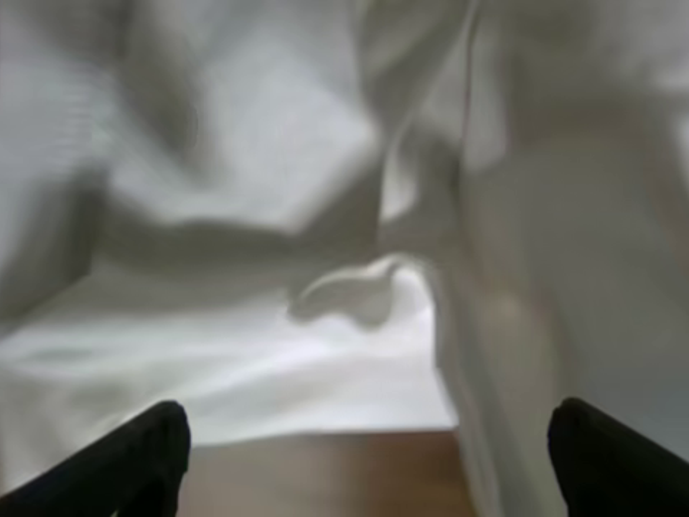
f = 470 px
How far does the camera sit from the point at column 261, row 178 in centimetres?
13.7 centimeters, roughly.
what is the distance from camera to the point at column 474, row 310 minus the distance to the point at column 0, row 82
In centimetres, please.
It's 3.7 centimeters deeper.
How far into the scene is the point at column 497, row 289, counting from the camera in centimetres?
It's about 14.5 centimeters away.
